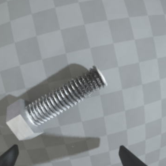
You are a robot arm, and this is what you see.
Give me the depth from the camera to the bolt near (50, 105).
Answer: 8.6 centimetres
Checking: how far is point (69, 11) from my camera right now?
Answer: 9.5 centimetres
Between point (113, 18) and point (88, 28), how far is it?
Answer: 2.1 centimetres
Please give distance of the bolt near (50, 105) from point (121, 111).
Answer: 5.6 centimetres
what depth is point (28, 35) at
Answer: 9.5 centimetres
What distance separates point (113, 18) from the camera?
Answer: 9.8 centimetres
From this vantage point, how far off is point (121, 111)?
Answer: 11.0 centimetres
